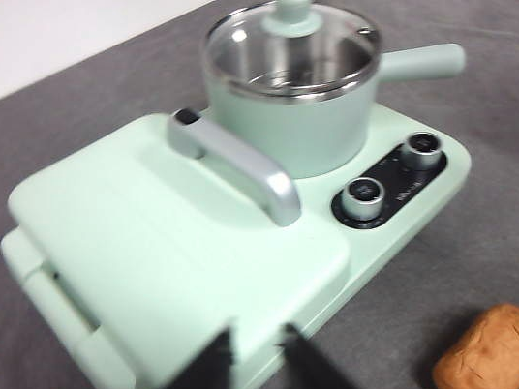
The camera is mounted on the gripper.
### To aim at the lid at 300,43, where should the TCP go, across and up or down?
3.4 cm to the right, 9.1 cm up

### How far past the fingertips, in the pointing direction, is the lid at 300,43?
about 30.4 cm

